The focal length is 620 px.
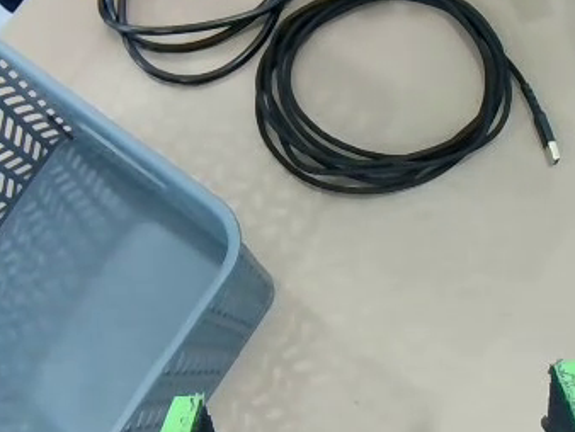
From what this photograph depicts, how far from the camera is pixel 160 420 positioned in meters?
0.30

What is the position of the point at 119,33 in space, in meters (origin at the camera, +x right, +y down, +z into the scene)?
(-0.129, -0.135, 0.439)

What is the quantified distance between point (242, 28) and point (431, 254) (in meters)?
0.21

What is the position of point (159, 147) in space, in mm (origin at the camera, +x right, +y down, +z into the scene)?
(-91, -48, 426)

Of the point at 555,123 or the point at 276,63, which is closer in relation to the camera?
the point at 555,123

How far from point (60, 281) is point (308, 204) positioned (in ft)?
0.60

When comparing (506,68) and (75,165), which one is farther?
(75,165)

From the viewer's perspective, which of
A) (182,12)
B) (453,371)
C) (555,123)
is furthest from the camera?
(182,12)

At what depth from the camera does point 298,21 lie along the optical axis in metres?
0.42

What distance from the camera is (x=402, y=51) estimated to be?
41.1 centimetres

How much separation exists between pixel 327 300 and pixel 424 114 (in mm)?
137

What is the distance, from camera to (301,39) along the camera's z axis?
42.2 centimetres

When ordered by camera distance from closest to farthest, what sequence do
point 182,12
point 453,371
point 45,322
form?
point 453,371 → point 45,322 → point 182,12

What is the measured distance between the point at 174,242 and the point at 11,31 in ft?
0.84

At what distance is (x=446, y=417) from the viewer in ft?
1.14

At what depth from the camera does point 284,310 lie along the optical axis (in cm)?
38.1

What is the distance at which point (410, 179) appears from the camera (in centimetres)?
37.9

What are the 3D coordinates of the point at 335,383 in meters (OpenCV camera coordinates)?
(0.028, 0.102, 0.364)

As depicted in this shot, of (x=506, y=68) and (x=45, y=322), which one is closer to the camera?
(x=506, y=68)

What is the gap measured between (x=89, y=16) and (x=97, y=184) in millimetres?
150

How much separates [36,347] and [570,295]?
358 mm

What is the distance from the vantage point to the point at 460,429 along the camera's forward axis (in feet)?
1.13

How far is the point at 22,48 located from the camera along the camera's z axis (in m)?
0.48
